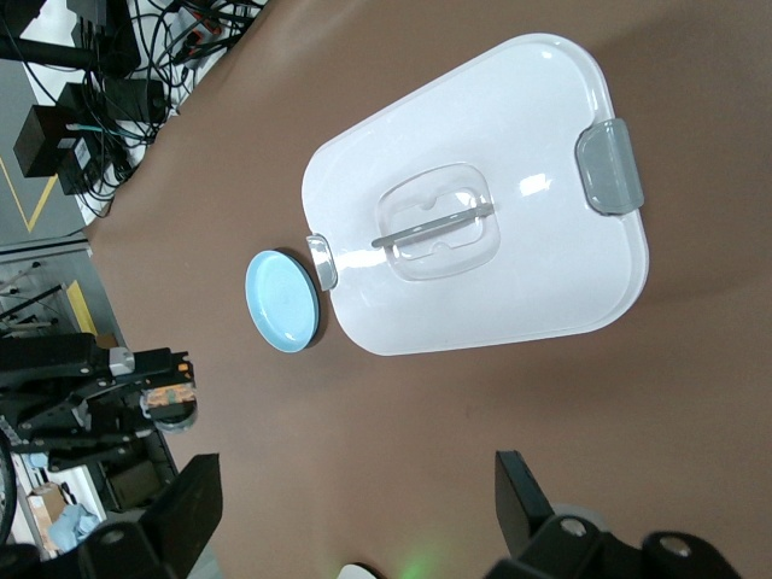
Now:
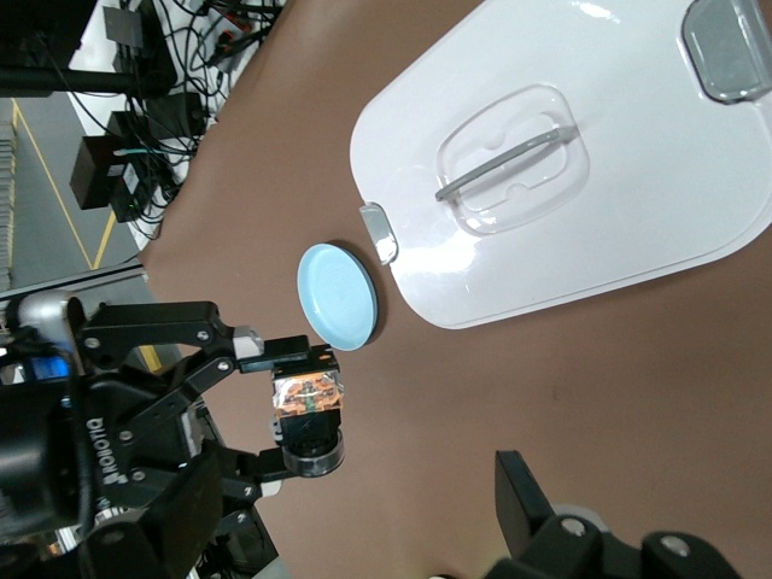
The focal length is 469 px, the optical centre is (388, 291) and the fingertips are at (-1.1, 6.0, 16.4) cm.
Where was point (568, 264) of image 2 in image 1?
[477, 317]
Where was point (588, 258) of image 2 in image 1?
[492, 314]
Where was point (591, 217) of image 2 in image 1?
[498, 282]
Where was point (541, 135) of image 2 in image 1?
[462, 212]
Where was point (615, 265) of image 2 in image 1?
[513, 324]
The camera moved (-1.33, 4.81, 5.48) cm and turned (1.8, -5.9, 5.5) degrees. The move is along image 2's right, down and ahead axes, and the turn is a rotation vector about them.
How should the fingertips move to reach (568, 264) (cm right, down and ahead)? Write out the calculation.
Same point in image 1: (477, 317)
Lens distortion: small
With the camera's turn undone = (477, 317) rotated by (-1.8, 5.9, -5.5) degrees = (531, 321)
Parallax in y = 321 - 264 = 57 px
Pixels from centre = 321 - 291 = 30 px
Depth = (focal length · move down - pixels from centre · move ahead) / parallax = (469 · 4.81 - 30 · 5.48) / 57 = (2255.89 - 164.4) / 57 = 2091.49 / 57 = 36.7 cm
Right of the camera = (x - centre x) · depth / focal length = (568 - 388) · 36.7 / 469 = 14.1 cm
Down from the camera = (y - centre y) · depth / focal length = (264 - 291) · 36.7 / 469 = -2.1 cm
Offset = (right, down, depth) - fingertips = (14.1, -2.1, 36.7) - (-1.1, 6.0, 16.4) = (15.2, -8.1, 20.3) cm
Would closing now pinch that exact spot? no
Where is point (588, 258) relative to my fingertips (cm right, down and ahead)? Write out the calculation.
Same point in image 1: (492, 314)
Lens distortion: small
With the camera's turn undone = (492, 314) rotated by (-1.8, 5.9, -5.5) degrees = (547, 317)
Parallax in y = 317 - 258 = 59 px
Pixels from centre = 317 - 291 = 26 px
Depth = (focal length · move down - pixels from centre · move ahead) / parallax = (469 · 4.81 - 26 · 5.48) / 59 = (2255.89 - 142.48) / 59 = 2113.41 / 59 = 35.8 cm
Right of the camera = (x - centre x) · depth / focal length = (588 - 388) · 35.8 / 469 = 15.3 cm
Down from the camera = (y - centre y) · depth / focal length = (258 - 291) · 35.8 / 469 = -2.5 cm
Offset = (right, down, depth) - fingertips = (15.3, -2.5, 35.8) - (-1.1, 6.0, 16.4) = (16.4, -8.5, 19.4) cm
Would closing now pinch that exact spot? no
